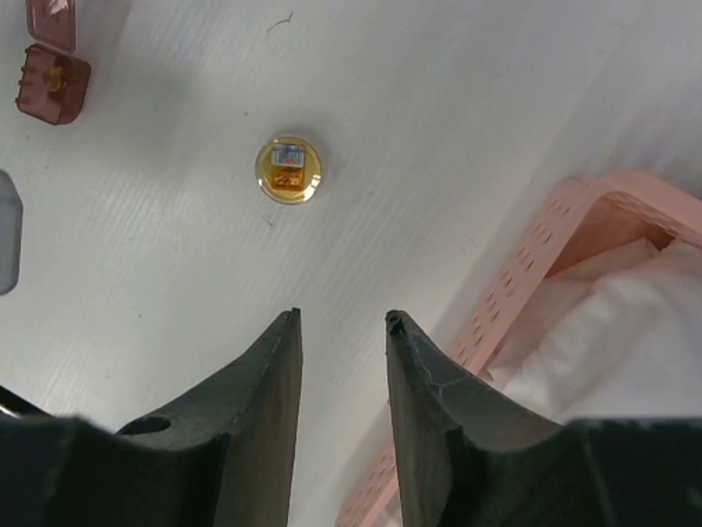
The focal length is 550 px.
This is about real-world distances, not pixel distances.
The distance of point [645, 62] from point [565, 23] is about 4.6cm.
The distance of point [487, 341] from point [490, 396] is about 16.3cm.
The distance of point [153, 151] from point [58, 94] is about 5.7cm.
